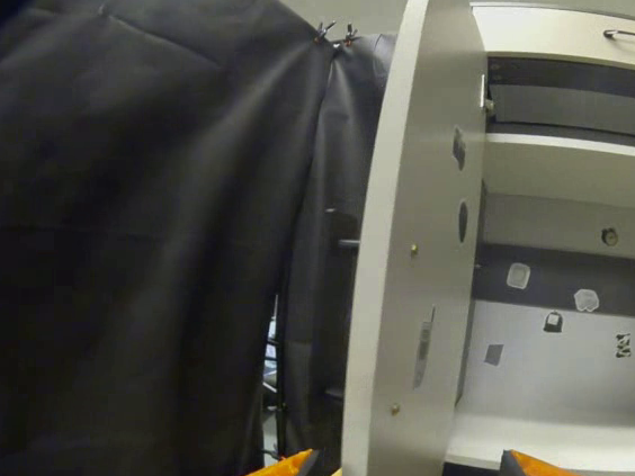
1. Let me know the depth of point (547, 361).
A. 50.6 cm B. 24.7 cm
A. 50.6 cm
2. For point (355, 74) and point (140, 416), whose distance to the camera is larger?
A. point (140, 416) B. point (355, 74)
B. point (355, 74)
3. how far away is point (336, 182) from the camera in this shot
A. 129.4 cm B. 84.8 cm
B. 84.8 cm
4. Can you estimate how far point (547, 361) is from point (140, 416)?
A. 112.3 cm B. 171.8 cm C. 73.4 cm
C. 73.4 cm
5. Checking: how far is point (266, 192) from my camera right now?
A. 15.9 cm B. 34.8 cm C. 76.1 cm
C. 76.1 cm
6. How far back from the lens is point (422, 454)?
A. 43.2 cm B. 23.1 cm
B. 23.1 cm
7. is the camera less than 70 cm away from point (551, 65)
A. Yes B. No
A. Yes
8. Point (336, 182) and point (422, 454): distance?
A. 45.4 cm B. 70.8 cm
B. 70.8 cm
